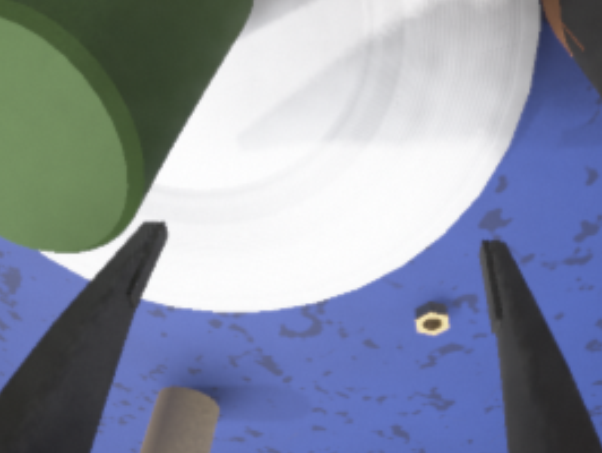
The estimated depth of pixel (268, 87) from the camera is 0.122 m.
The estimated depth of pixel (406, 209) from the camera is 0.128 m.
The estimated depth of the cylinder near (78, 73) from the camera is 0.052 m.
